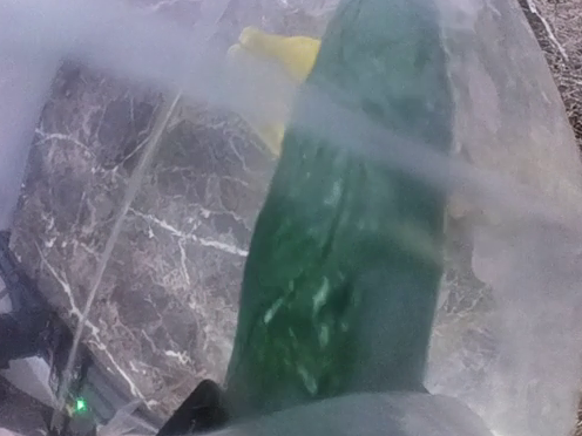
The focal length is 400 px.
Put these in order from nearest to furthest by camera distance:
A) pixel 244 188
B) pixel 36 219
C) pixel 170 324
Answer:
pixel 244 188 < pixel 170 324 < pixel 36 219

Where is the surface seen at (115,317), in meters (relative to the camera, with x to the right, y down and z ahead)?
(-0.185, 0.105, 0.388)

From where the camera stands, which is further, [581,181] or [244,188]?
[244,188]

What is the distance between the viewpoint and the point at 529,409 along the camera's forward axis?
0.212 m

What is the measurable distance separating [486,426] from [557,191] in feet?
0.527

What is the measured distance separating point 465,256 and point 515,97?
0.112 metres

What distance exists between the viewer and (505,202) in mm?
231

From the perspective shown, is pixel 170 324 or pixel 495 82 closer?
pixel 495 82

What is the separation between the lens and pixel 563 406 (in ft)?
0.658

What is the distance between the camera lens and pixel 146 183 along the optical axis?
0.371 meters

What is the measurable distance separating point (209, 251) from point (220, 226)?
0.076 feet

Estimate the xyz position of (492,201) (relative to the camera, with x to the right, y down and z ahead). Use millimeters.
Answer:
(129, -10, 235)

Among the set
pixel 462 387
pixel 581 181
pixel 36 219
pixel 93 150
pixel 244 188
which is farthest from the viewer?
pixel 36 219

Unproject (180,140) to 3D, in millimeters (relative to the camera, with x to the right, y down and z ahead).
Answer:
(-101, -70, 353)

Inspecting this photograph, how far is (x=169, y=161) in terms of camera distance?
14.09 inches

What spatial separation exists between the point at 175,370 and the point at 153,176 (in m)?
0.184

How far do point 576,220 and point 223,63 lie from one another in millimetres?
305

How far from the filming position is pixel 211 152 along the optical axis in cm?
33.5

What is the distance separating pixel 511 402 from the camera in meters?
0.218

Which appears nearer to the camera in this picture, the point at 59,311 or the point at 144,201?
the point at 144,201

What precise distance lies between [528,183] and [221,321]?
0.254 m

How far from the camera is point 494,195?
0.235 meters

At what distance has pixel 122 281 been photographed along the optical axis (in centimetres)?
38.3
